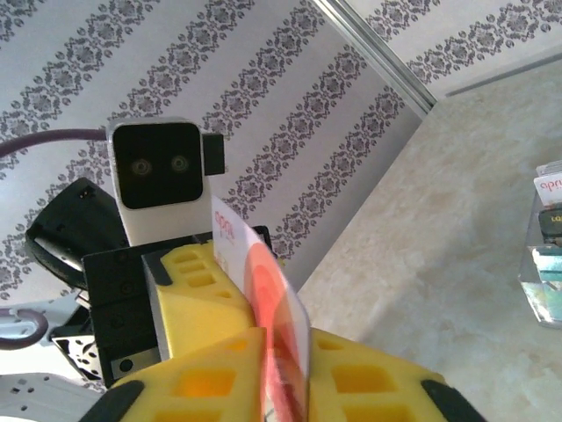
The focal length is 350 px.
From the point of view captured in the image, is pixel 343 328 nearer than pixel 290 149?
Yes

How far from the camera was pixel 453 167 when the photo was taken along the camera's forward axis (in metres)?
0.562

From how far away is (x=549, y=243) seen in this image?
28.9 cm

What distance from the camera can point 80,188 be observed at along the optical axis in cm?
22.7

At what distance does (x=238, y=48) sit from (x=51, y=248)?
62.4 centimetres

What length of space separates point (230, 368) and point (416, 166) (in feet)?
2.168

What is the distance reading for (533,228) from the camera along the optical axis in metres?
0.310

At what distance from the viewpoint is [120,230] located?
0.230 m

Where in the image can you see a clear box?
[544, 237]

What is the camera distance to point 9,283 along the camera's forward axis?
61.6 centimetres

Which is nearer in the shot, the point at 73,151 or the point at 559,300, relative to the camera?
the point at 559,300

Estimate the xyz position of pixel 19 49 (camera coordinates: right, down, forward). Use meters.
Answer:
(-0.465, -0.293, 0.609)

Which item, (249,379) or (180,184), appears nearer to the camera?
(249,379)

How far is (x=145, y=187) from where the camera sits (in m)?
0.166

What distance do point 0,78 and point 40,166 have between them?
16.4cm

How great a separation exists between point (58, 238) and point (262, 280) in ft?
0.588

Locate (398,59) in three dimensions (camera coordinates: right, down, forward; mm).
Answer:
(267, -354, 781)

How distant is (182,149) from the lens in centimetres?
17.0
